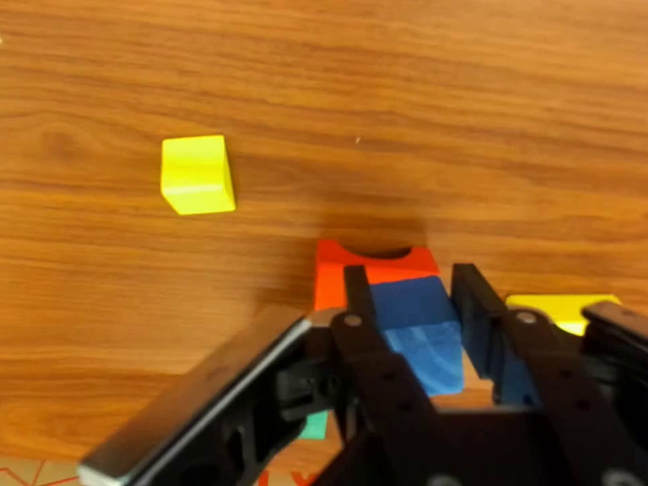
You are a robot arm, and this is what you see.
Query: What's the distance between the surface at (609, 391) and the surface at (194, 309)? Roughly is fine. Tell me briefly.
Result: Just about 217mm.
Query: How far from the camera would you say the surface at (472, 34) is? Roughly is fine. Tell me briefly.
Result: I'd say 217mm.
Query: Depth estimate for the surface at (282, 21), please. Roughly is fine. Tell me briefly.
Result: 215mm from the camera.
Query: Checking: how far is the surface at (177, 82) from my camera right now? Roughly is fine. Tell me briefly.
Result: It's 228mm away.
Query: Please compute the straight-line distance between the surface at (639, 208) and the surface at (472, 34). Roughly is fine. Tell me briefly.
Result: Estimated: 128mm.
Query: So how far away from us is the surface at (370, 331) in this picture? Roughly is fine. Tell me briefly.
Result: It's roughly 121mm from the lens.
